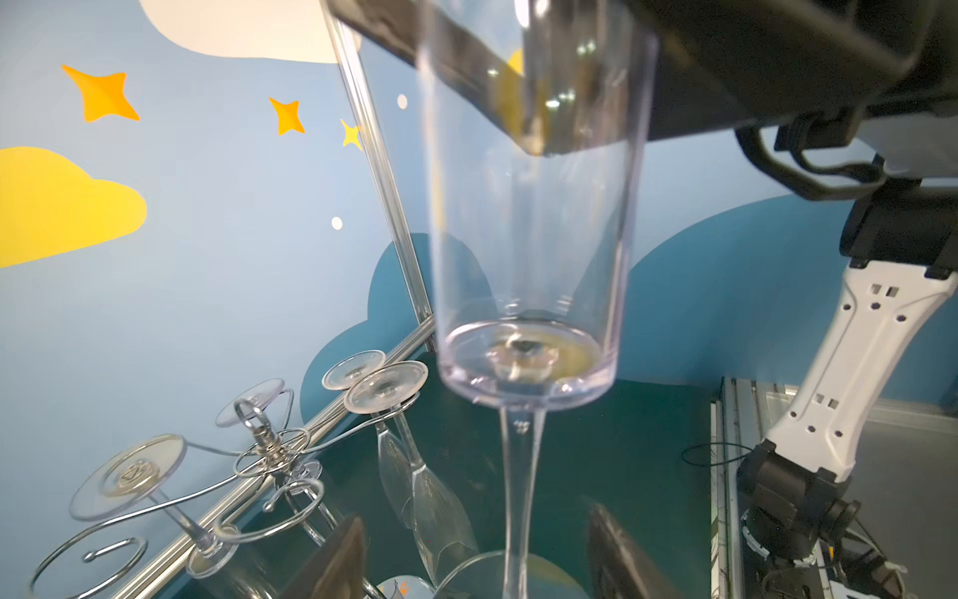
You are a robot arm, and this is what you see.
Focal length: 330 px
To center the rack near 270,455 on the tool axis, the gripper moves 153 mm left and 107 mm down.
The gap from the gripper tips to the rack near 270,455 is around 228 mm.
